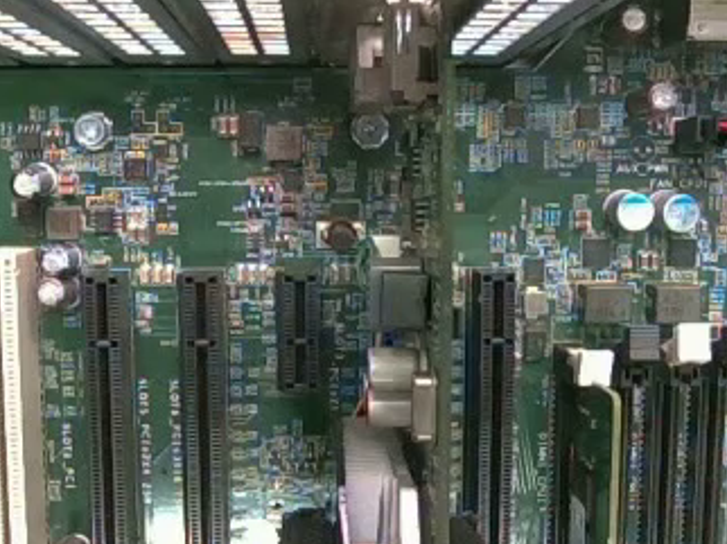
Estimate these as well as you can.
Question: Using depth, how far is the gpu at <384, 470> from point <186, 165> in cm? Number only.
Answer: 8.5

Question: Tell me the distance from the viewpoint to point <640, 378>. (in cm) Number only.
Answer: 18.7

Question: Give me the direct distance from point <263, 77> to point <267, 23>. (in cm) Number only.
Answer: 4.6

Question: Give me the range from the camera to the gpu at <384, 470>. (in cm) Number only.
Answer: 13.5

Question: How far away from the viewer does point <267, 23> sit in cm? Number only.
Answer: 14.2

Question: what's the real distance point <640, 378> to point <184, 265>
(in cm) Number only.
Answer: 9.9

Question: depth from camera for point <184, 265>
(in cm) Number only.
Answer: 18.9

